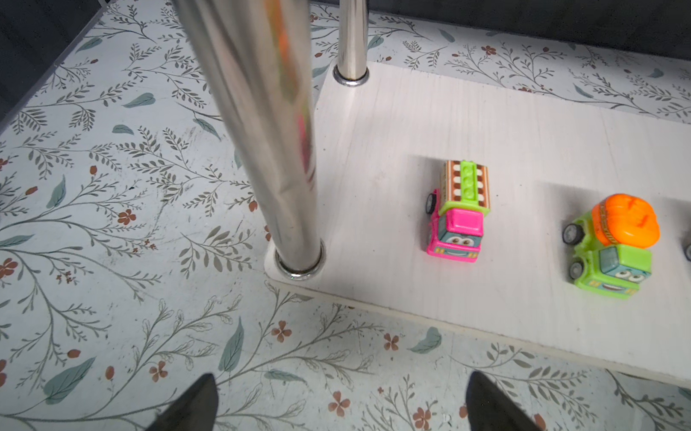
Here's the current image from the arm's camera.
> Let me know the depth of the surface at (457, 180). Report lengths in m.
0.166 m
> Estimate how far from the lens the surface at (222, 314) is. Report lengths in m.
0.217 m
> Does the camera see the surface at (670, 358) at a greater distance than the surface at (235, 257)? True or false?
false
> Depth estimate for the surface at (529, 182), please. Report lengths in m.
0.211 m
> distance from the surface at (58, 158) to the surface at (457, 180) (m)?
0.354 m
> How far does the surface at (163, 209) lie from the point of view of this shot (m)?
0.254 m
